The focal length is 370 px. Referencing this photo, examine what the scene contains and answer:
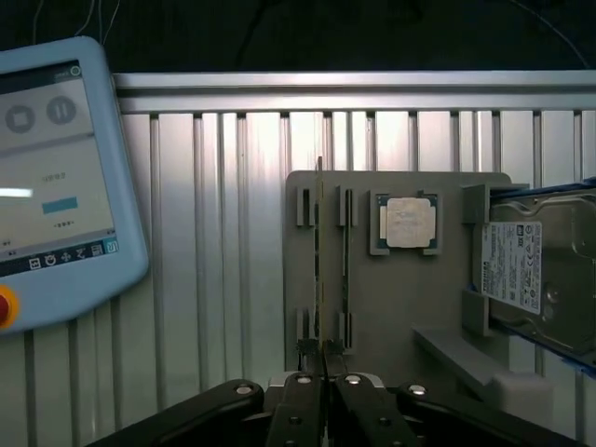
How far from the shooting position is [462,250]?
335 mm

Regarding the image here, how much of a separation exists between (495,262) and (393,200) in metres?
0.10

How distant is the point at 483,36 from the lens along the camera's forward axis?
117.3 cm

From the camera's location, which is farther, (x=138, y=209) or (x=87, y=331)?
(x=87, y=331)

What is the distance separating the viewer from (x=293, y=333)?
33.5 centimetres

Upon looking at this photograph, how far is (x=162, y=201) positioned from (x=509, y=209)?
0.29m

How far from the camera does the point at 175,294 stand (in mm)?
334

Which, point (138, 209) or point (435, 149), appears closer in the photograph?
point (138, 209)

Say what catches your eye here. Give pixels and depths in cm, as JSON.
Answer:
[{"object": "teach pendant", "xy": [56, 186], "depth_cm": 30.2}, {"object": "ram", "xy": [319, 252], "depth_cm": 33.1}, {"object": "hard drive", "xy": [531, 270], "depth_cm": 24.8}, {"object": "silver-topped processor", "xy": [410, 223], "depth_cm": 32.0}]

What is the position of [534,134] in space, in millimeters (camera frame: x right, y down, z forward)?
(227, -90, 348)

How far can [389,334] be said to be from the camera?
0.33 m

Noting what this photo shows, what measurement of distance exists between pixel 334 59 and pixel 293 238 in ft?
3.20

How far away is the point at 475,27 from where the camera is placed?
1.17 metres

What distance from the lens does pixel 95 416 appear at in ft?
1.10

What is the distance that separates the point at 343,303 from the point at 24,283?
0.27 metres

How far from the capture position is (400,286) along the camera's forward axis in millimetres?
333

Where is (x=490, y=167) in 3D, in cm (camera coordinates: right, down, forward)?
(18.2, -5.7, 34.2)

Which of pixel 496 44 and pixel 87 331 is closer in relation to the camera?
pixel 87 331
